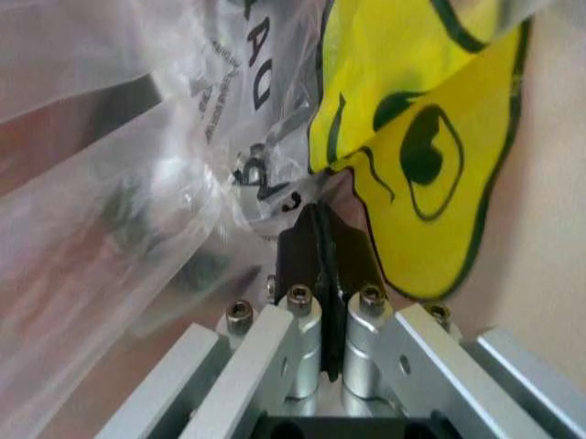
Question: What's the depth to the point at column 314, row 236?
A: 56 mm B: 115 mm C: 235 mm D: 482 mm
Answer: B: 115 mm

Question: Distance from camera to the point at column 333, row 239: does it exceed 190 mm?
A: Yes B: No
Answer: B: No

Question: Measure the point at column 333, row 239 to the point at column 314, row 236, straight line. In millimetres, please.
Answer: 7 mm

